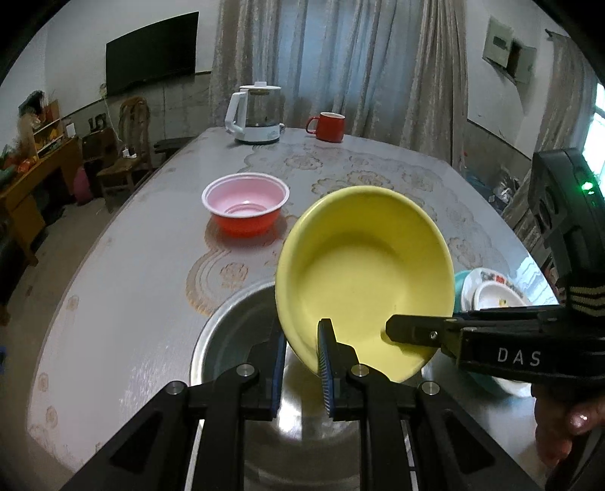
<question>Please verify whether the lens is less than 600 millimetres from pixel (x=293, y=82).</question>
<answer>No.</answer>
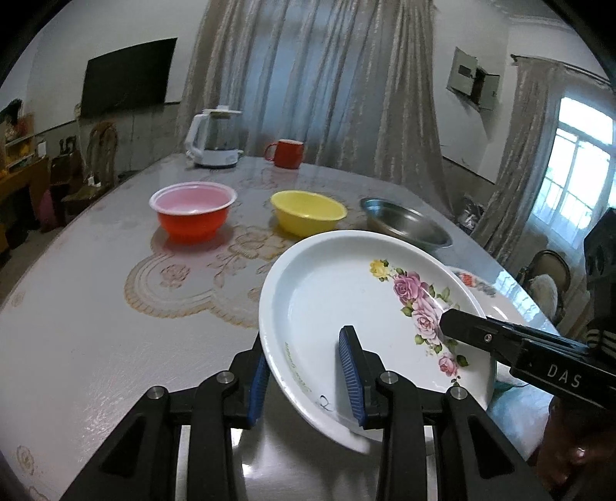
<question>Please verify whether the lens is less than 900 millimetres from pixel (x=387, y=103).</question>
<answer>No.</answer>
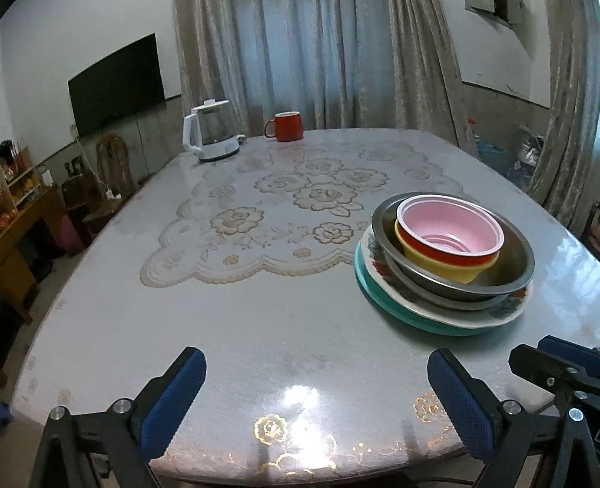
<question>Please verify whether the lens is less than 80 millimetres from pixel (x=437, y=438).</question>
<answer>No.</answer>
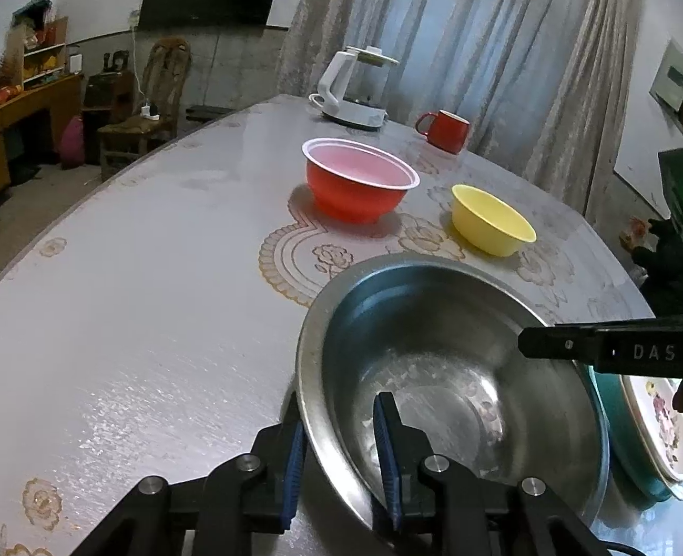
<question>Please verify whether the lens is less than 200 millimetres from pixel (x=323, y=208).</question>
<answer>No.</answer>
